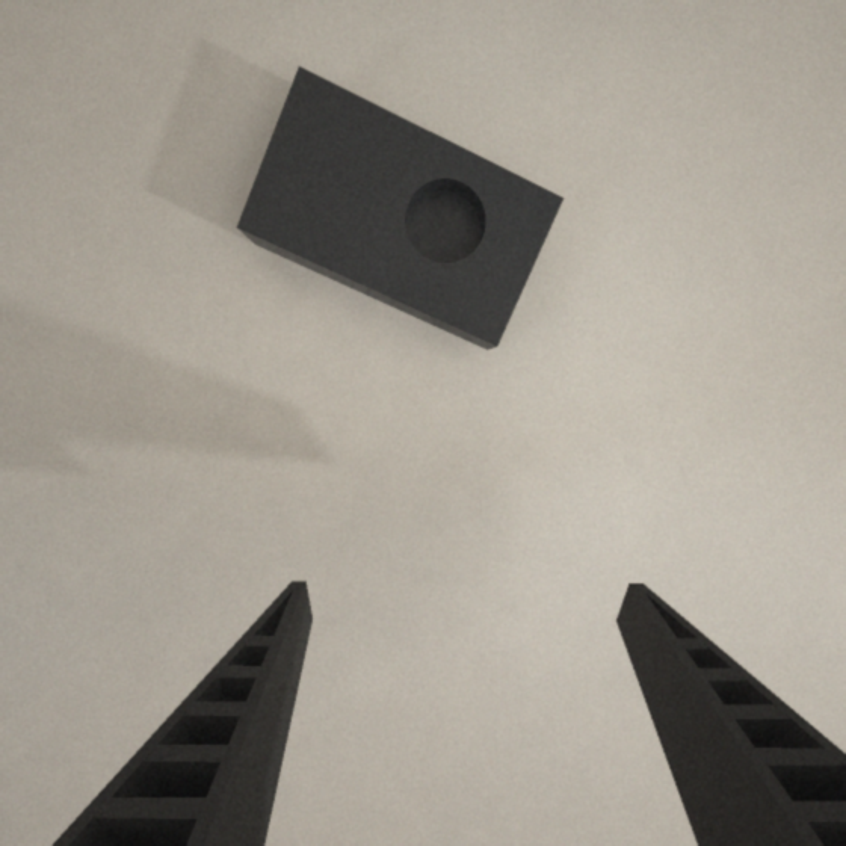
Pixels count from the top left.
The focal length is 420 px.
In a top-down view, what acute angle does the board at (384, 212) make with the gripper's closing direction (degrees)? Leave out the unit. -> 23
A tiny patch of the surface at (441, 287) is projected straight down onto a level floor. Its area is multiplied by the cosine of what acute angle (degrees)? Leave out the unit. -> 0
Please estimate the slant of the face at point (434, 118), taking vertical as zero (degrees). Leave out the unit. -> 90
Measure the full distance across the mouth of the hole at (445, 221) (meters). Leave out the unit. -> 0.020
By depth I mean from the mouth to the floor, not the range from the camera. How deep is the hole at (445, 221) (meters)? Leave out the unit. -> 0.007
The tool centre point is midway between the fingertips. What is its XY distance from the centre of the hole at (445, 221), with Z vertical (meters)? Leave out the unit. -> 0.088
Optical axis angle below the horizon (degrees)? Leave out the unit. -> 83
